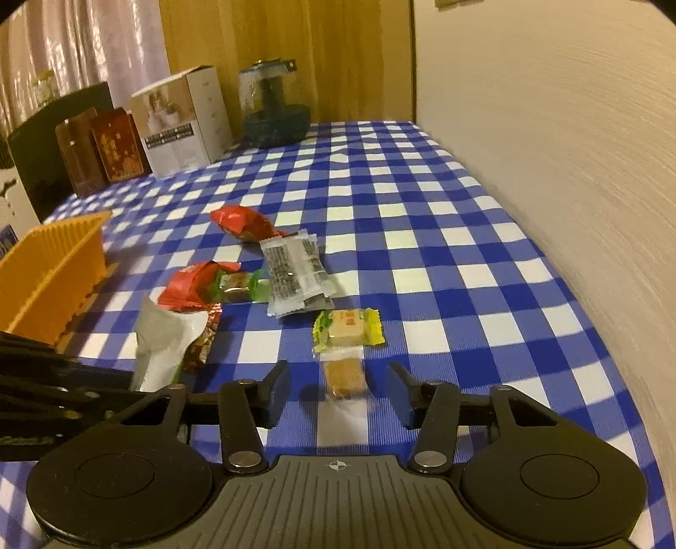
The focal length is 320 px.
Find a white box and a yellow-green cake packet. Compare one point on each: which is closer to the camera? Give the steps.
White box: at (179, 115), depth ≈ 43.3 cm
Yellow-green cake packet: at (346, 327), depth ≈ 19.9 cm
Compare the depths: 19.9 < 43.3
Closer: yellow-green cake packet
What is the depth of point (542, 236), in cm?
25.1
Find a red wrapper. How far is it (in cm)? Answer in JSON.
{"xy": [245, 224], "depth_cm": 25.8}
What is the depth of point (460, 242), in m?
0.269
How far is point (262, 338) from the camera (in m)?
0.211
